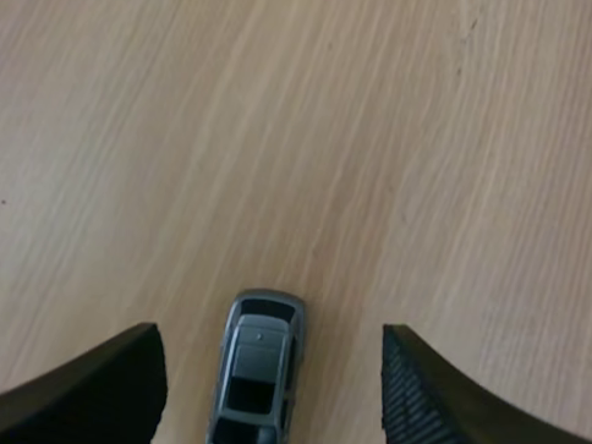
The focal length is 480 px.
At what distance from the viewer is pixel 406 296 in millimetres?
173

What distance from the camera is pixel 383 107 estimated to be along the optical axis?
0.602ft

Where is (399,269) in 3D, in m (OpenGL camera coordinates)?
(0.038, -0.018, -0.174)

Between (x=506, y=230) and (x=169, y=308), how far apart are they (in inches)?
5.06

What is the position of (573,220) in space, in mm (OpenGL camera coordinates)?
(108, 0, -178)

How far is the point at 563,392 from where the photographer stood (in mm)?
168

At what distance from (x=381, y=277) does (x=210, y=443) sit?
79mm

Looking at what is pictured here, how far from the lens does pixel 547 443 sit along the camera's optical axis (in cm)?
6.3

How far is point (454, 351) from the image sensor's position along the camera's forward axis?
17.0cm

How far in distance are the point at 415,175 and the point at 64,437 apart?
0.140 m

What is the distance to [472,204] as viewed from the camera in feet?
0.585

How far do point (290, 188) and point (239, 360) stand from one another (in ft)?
0.211

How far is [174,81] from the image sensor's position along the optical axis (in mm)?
184

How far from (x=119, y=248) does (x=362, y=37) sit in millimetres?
124

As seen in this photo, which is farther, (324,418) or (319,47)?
(319,47)

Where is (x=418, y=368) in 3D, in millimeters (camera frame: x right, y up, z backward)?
(25, -30, -94)

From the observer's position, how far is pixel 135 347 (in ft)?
0.366

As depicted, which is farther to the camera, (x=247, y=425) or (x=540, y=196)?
(x=540, y=196)

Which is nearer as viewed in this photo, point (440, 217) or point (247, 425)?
point (247, 425)

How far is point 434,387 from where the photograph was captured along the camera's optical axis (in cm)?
8.6
